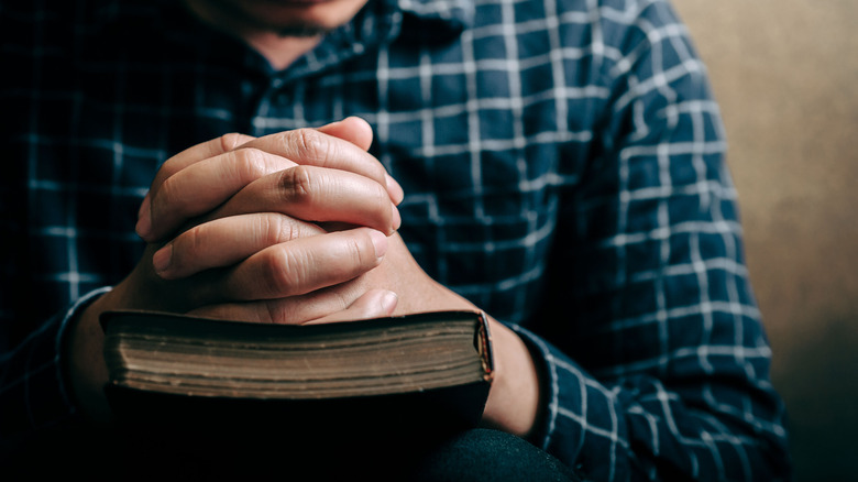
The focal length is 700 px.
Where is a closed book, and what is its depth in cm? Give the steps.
Pixel: (299, 374)
Edge pixels: (108, 374), (491, 378)
Apparent size = sqrt((491 - 108)^2 + (378 - 374)^2) = 383 px
Actual size: about 15.5 cm
Distance from the camera = focal length * actual size / apparent size = 700 * 15.5 / 383 = 28.3 cm
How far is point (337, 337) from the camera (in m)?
0.28
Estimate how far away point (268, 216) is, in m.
0.33
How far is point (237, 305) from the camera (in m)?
0.33
